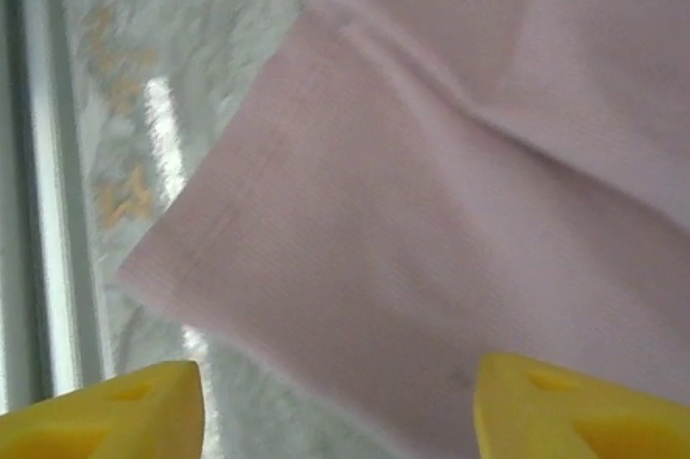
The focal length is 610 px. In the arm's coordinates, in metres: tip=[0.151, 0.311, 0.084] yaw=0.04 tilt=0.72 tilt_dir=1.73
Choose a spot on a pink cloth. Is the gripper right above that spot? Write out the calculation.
Pink cloth: pixel (533, 131)
Where the gripper would land: (365, 360)
Offset right in the image ~ 0.047 m
Offset up in the image ~ 0.059 m
Image right, in the arm's axes = (cos(yaw), sin(yaw)) = (cos(0.04), sin(0.04)) = (0.999, 0.040)
Image up, in the arm's axes = (-sin(yaw), cos(yaw)) = (-0.040, 0.999)
Move = offset right * image right + offset up * image up = 0.047 * (0.999, 0.040) + 0.059 * (-0.040, 0.999) = (0.045, 0.061) m
Target = tip + move = (0.151, 0.311) + (0.045, 0.061) = (0.196, 0.372) m
Length of the move = sqrt(0.045**2 + 0.061**2) = 0.076 m
Lined up (within 0.02 m)? 0.076 >= 0.02, so no
